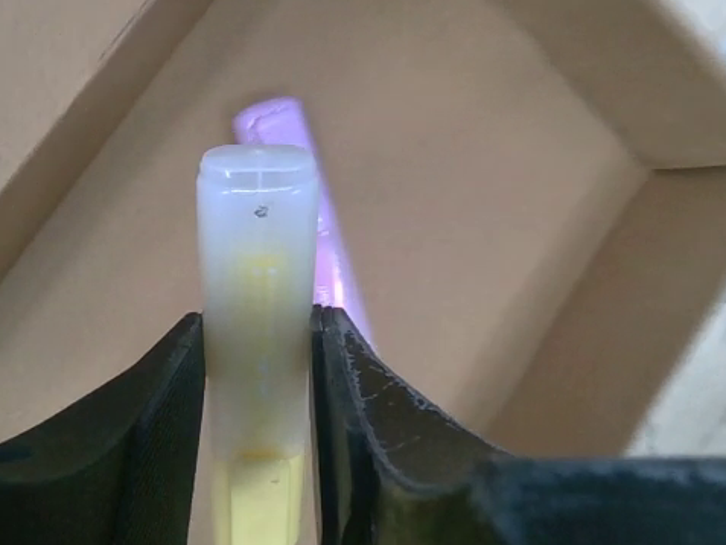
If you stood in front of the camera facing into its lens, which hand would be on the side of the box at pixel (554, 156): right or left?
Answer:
Left
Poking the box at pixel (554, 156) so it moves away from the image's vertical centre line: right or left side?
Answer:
Left
